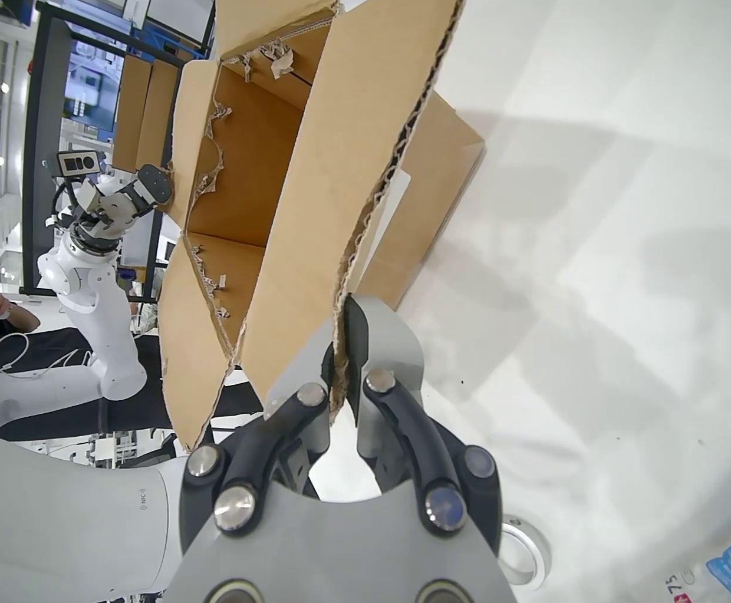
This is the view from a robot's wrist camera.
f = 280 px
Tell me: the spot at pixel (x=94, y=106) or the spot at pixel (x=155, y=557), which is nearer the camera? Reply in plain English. Of the spot at pixel (x=94, y=106) and the spot at pixel (x=155, y=557), the camera is closer to the spot at pixel (x=155, y=557).
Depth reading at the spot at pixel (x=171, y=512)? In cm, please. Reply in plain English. The spot at pixel (x=171, y=512) sits 44.8 cm from the camera.
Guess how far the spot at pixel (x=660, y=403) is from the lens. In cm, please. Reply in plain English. The picture puts the spot at pixel (x=660, y=403) at a depth of 15.8 cm.
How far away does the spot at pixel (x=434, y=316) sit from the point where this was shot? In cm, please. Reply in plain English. The spot at pixel (x=434, y=316) lies at roughly 27.6 cm from the camera.
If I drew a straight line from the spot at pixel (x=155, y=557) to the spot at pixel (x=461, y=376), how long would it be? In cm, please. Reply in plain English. The 3D distance between the spot at pixel (x=155, y=557) and the spot at pixel (x=461, y=376) comes to 56.7 cm.
